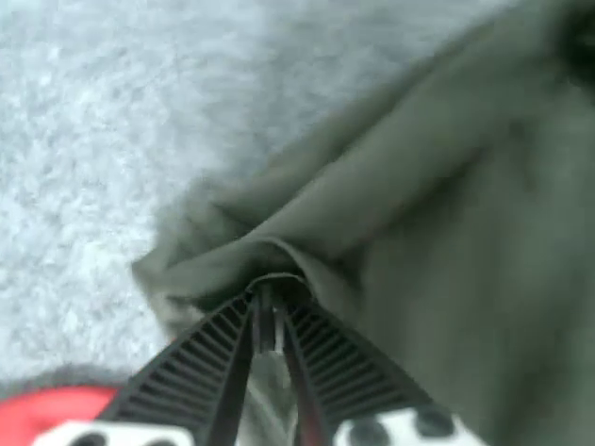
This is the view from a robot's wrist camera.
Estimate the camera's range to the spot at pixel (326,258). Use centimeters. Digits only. 13.9
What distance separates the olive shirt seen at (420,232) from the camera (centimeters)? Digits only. 14.0
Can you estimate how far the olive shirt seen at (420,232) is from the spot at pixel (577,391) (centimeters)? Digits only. 7.3
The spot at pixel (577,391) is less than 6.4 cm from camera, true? No
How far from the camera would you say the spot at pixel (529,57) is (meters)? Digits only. 0.129
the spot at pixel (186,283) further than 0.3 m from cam No
